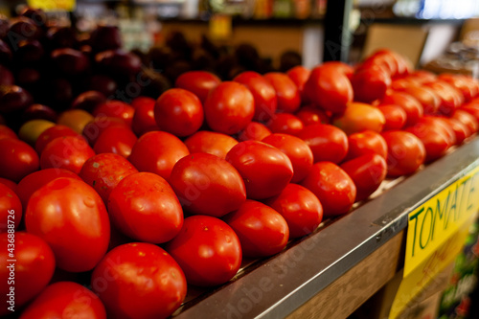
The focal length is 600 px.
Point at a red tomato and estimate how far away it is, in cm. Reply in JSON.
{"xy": [139, 282], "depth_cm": 37.1}
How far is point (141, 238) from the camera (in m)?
0.402
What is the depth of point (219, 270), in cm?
40.5
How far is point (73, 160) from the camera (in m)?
0.476
